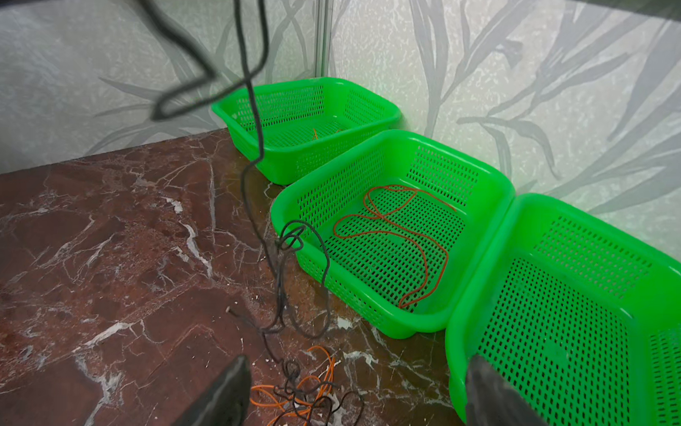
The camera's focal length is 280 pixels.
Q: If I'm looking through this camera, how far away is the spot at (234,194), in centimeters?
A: ~53.7 cm
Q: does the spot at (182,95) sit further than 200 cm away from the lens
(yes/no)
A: no
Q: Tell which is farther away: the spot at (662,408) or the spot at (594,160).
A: the spot at (594,160)
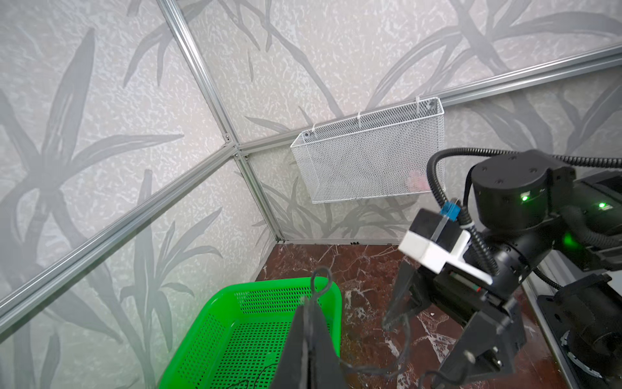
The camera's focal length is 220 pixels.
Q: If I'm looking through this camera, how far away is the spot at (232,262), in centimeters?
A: ~72.0 cm
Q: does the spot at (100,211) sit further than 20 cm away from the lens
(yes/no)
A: yes
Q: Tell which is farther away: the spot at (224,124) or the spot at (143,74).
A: the spot at (224,124)
